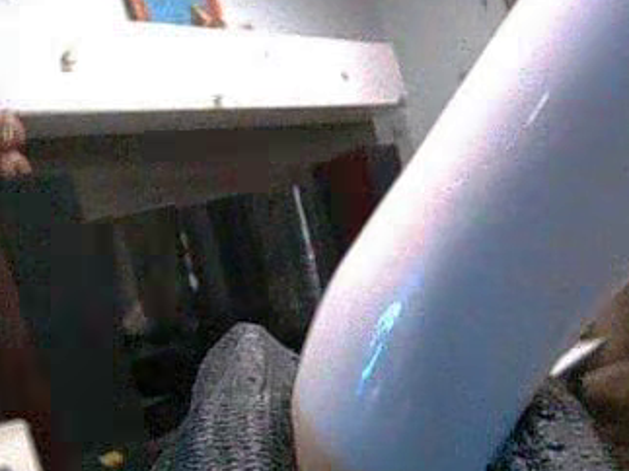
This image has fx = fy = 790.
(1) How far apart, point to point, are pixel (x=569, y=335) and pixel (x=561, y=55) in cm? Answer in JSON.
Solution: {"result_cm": 2.5}
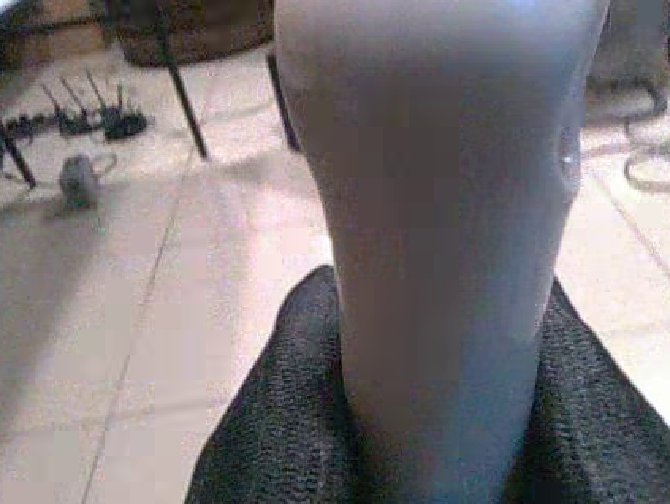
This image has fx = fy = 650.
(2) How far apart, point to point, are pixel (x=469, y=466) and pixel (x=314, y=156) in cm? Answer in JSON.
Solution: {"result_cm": 3.3}
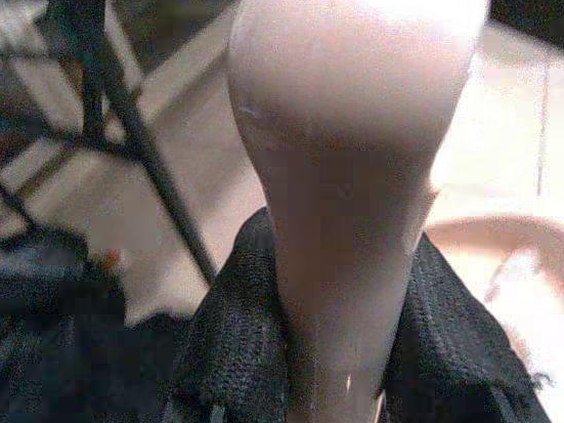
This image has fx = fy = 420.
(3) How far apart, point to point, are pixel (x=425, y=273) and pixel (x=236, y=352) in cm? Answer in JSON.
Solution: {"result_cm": 3.1}
